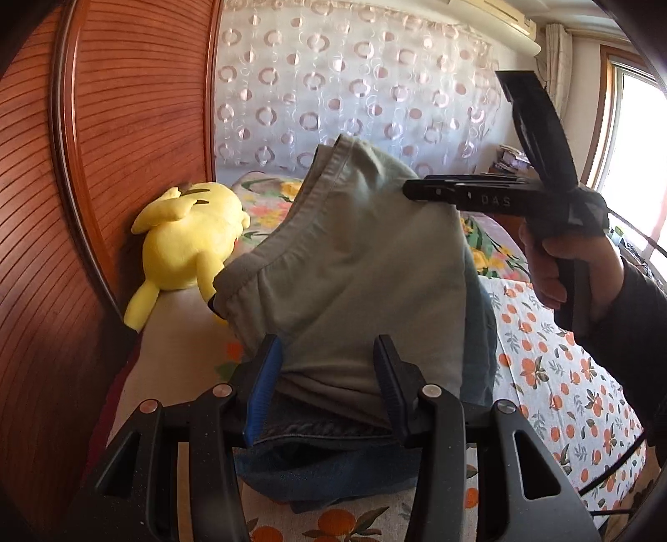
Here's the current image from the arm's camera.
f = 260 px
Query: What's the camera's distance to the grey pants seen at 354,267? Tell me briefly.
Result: Approximately 5.6 in.
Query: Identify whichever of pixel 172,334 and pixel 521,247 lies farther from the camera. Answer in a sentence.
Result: The farther one is pixel 521,247.
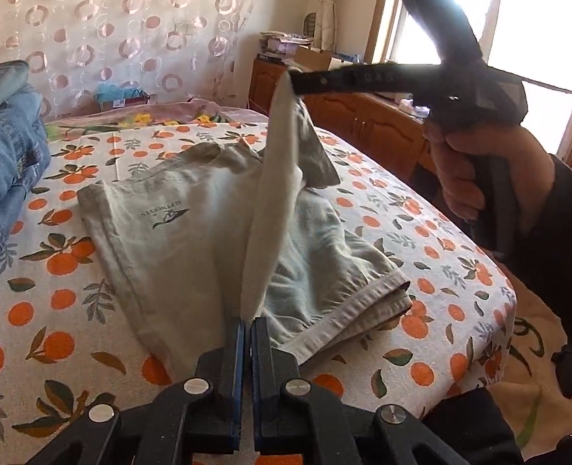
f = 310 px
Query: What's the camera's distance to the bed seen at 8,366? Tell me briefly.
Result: Approximately 4.3 in.
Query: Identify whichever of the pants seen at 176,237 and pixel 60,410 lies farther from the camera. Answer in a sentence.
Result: The farther one is the pants seen at 176,237.
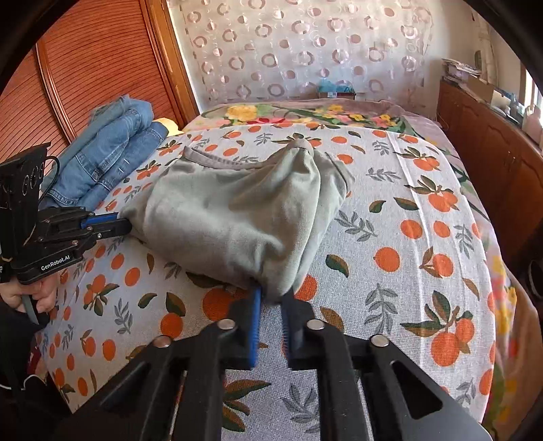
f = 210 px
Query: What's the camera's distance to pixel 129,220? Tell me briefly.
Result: Approximately 7.4 in.
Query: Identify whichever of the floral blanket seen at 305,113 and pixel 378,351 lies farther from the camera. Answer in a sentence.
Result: The farther one is the floral blanket seen at 305,113.
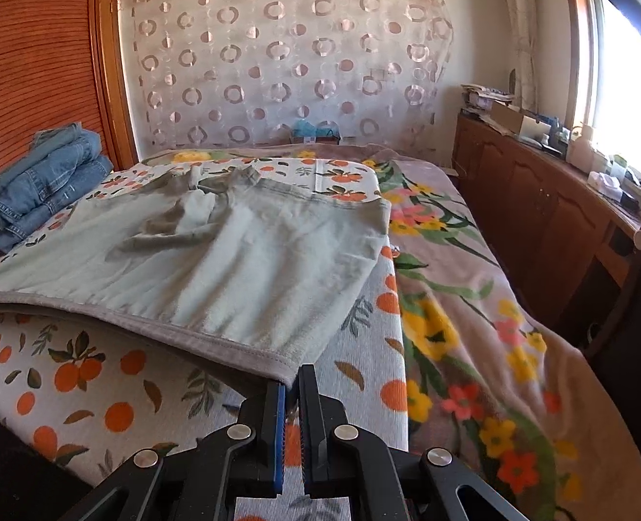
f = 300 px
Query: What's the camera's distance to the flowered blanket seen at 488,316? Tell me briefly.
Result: Approximately 21.7 in.
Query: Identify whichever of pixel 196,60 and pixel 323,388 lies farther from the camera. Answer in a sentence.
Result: The farther one is pixel 196,60.
